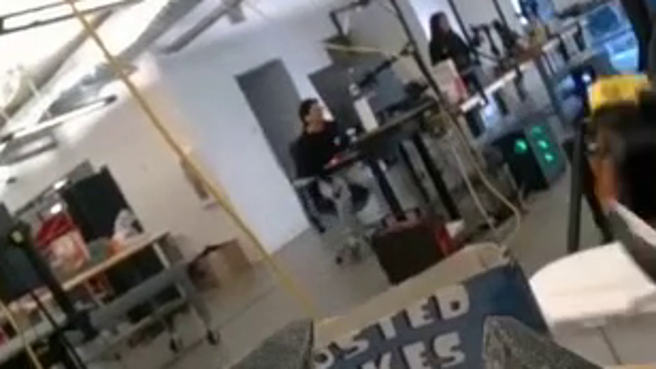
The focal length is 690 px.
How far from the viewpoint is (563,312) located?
1.505 metres

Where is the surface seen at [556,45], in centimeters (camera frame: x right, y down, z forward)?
(157.3, -94.4, 473.5)

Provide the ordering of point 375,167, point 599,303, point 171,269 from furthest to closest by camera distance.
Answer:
point 171,269 > point 375,167 > point 599,303

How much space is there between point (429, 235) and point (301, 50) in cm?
213.1

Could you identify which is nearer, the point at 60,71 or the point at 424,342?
the point at 424,342

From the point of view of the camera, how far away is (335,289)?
463.0 cm

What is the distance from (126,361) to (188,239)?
1033 mm

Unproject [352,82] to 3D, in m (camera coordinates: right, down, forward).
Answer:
(0.148, -0.596, 4.109)

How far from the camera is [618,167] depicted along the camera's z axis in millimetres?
307

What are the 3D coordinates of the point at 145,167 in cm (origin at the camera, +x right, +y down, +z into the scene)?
(-136.8, -12.0, 525.9)

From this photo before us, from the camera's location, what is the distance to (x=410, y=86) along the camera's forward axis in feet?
13.930

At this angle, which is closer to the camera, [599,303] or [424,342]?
[424,342]

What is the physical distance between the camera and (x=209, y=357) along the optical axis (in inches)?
175.17

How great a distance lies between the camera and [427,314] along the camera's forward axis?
359mm

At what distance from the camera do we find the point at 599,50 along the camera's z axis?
15.452ft

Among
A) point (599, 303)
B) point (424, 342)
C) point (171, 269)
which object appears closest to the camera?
point (424, 342)

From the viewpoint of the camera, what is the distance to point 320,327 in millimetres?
368

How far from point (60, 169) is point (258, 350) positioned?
17.905 feet

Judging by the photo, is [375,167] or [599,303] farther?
[375,167]

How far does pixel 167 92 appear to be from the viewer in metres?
5.263

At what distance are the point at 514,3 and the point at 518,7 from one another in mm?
44

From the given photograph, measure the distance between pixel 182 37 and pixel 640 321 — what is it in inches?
176.72

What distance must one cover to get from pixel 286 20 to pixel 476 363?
17.015ft
